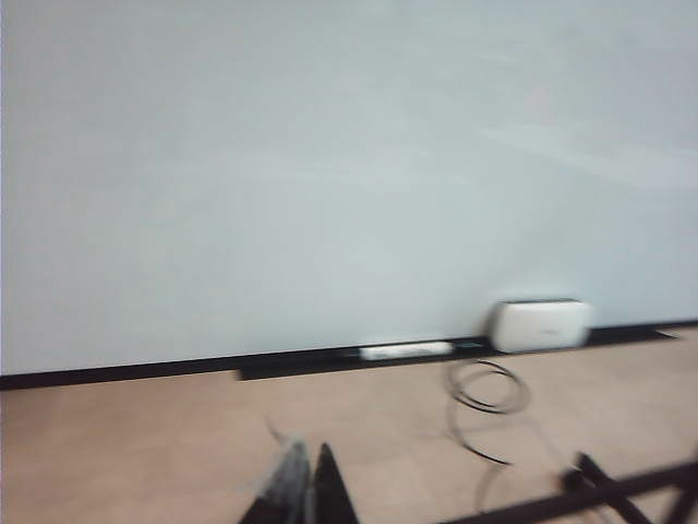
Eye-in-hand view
Are the camera and the white barcode-labelled pen at (x=406, y=350) separated by more than 0.4 m?
A. No
B. Yes
-> B. Yes
Are the camera and the point at (x=65, y=171) separated by more than 0.2 m?
A. Yes
B. No
-> A. Yes
Are the camera and the white rounded eraser at (x=540, y=325) separated by more than 0.3 m?
A. Yes
B. No
-> A. Yes
Are the camera and the point at (x=273, y=140) separated by more than 0.6 m?
A. No
B. Yes
-> A. No
Are the camera and the dark frame bar at (x=611, y=491) separated by more than 0.5 m?
A. Yes
B. No
-> A. Yes
